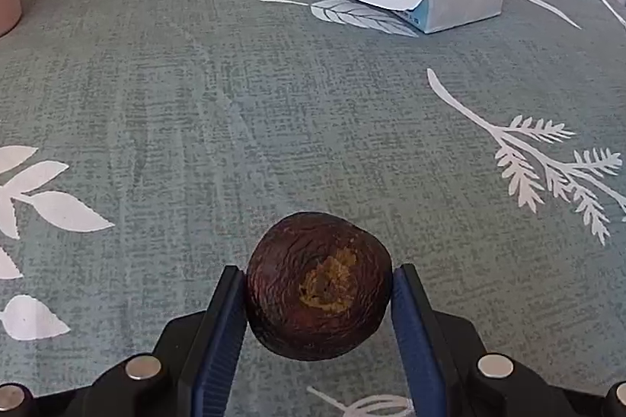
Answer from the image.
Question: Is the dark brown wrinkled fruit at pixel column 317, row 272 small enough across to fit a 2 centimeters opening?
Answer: no

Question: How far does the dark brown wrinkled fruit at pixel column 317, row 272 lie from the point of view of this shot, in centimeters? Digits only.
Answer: 11.4

